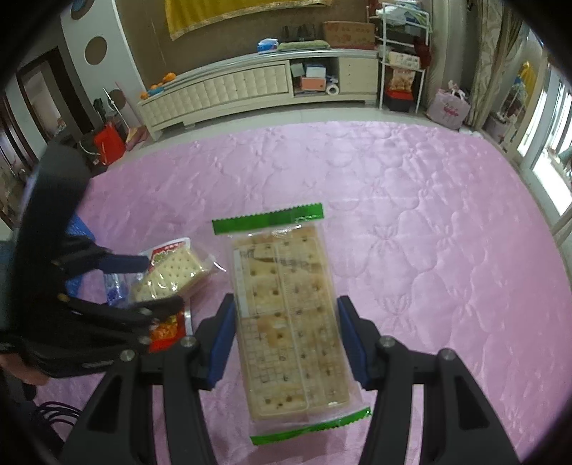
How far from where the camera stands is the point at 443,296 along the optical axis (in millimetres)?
157

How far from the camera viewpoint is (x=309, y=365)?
0.092 m

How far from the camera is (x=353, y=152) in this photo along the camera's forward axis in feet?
0.904

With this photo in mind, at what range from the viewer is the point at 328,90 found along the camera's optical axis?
1.173 m

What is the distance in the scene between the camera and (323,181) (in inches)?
9.85

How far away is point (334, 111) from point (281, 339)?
1.460m

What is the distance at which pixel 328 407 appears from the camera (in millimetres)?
82

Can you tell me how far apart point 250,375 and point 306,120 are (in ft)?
4.452

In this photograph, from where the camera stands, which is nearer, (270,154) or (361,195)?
(361,195)

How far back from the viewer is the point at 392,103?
113.6cm

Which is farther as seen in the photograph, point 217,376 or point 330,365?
point 330,365

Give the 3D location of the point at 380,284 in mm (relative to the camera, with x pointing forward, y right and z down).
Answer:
(175, 81, 36)

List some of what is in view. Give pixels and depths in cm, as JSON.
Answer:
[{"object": "pink bag", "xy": [450, 111], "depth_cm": 95.7}, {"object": "cream sideboard", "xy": [250, 89], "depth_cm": 117.3}, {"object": "white shelf rack", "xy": [383, 74], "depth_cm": 100.5}, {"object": "pink quilted cloth", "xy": [411, 222], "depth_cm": 20.4}, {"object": "green-edged cracker pack", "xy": [286, 308], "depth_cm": 10.3}]

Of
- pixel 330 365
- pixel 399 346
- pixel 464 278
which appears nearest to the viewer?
pixel 399 346

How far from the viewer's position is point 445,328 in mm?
141

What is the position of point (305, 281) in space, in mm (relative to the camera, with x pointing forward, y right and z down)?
(109, 9, 19)

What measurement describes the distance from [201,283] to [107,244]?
0.674ft

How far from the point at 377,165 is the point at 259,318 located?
0.807ft
